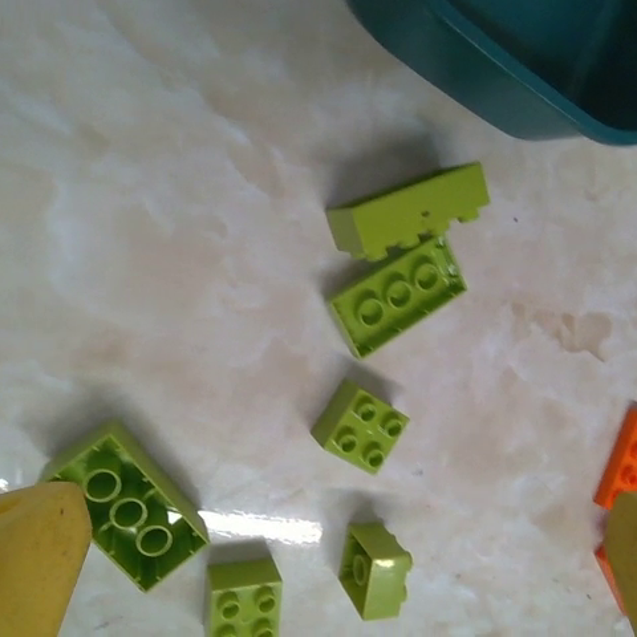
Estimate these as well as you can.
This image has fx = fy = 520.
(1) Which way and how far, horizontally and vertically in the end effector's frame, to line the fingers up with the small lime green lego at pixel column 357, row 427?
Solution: right: 0.4 cm / down: 7.4 cm
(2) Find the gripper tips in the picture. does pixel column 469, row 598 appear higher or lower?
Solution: lower
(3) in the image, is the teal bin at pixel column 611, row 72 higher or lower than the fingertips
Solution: higher
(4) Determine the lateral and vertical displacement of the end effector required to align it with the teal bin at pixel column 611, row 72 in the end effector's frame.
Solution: right: 13.0 cm / up: 7.1 cm
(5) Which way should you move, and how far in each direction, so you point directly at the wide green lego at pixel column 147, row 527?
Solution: left: 7.9 cm / down: 9.1 cm
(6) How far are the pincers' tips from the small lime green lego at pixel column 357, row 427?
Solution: roughly 14.2 cm
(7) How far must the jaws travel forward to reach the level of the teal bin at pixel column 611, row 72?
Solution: roughly 21.6 cm
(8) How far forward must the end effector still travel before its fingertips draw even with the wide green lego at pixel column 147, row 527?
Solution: roughly 8.0 cm
